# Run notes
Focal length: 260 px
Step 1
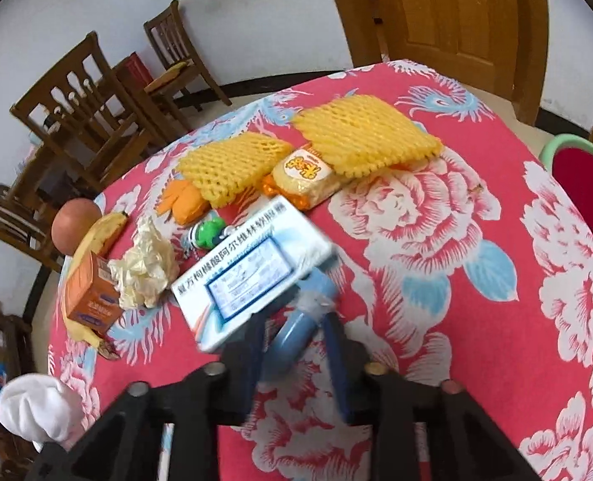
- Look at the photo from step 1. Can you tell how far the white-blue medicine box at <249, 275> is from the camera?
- 13.7 centimeters
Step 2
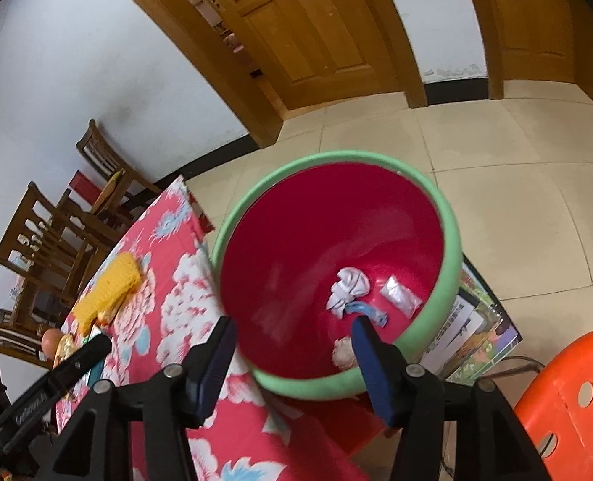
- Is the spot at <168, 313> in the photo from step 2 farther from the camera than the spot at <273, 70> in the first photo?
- no
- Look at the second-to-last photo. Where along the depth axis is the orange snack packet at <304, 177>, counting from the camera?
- 16.0 centimeters
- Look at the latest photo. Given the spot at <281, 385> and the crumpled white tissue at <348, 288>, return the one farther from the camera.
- the crumpled white tissue at <348, 288>
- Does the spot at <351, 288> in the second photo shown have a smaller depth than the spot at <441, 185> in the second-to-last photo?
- no
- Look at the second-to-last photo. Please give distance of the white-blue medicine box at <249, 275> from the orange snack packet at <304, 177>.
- 7.0 centimeters
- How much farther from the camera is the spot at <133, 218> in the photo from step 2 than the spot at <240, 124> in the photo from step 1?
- 173.5 centimeters
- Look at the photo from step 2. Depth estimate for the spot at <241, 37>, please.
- 116.7 centimeters
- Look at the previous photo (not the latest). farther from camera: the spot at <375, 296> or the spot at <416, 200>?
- the spot at <416, 200>
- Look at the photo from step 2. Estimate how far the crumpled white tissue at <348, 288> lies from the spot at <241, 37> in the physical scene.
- 156.1 centimeters
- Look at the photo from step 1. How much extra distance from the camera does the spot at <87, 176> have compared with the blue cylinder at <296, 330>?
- 61.8 centimeters
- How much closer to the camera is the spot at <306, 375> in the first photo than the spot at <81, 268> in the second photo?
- 87.3 centimeters
